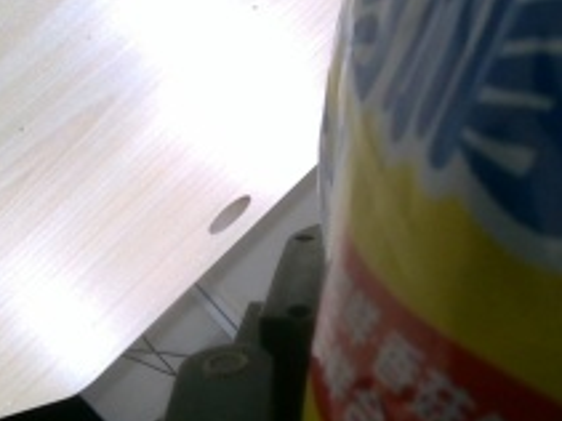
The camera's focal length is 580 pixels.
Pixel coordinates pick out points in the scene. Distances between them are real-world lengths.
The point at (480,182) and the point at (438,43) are 1.5 centimeters apart.
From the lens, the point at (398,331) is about 5.9 centimeters away.
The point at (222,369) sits 8.7 centimeters from the camera.
